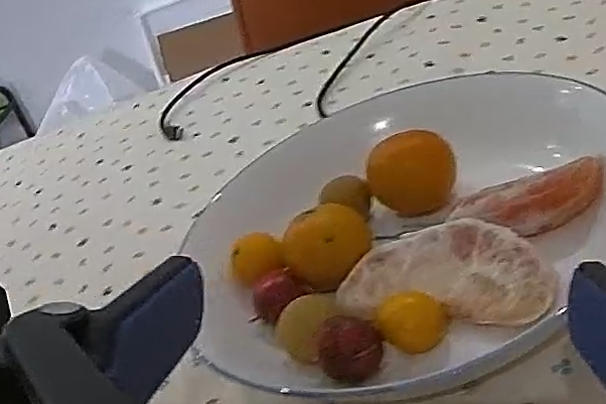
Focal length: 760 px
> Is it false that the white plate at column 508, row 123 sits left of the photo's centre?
Yes.
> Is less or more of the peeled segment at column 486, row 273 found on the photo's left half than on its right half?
Less.
